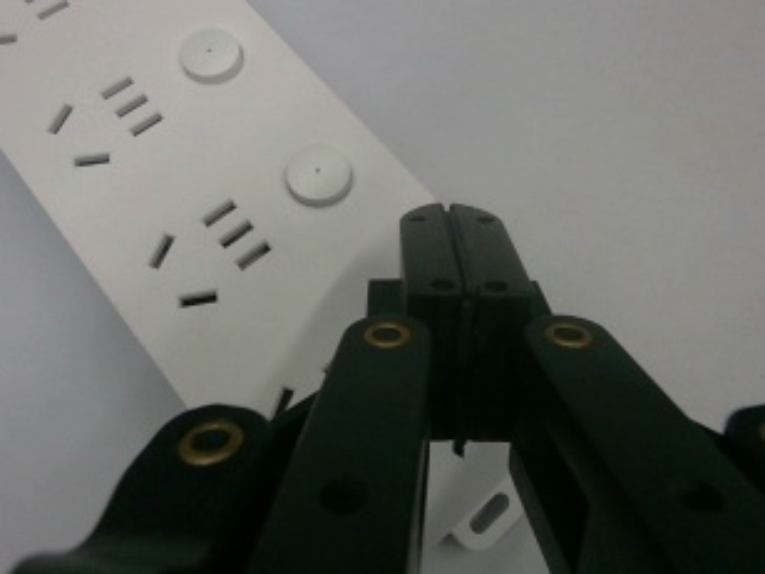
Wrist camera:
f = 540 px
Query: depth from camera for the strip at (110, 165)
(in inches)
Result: Approximately 4.7 in.
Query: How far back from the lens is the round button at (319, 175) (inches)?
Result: Approximately 4.7 in.
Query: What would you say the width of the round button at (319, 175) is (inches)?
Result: Approximately 0.6 in.
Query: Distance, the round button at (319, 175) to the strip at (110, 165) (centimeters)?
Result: Approximately 4.6 cm.
